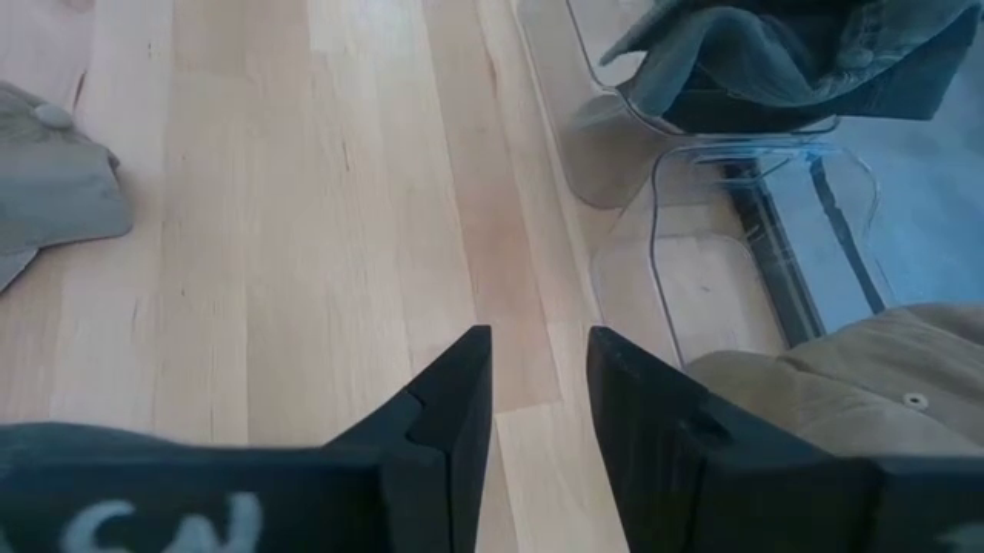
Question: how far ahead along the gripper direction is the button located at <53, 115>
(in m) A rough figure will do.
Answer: 0.21 m

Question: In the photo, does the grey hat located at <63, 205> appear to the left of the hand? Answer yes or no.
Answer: yes

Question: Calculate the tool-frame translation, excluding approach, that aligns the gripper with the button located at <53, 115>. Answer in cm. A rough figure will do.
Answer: 27 cm left and 4 cm up

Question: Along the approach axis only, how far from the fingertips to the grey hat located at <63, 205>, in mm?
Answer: 163 mm

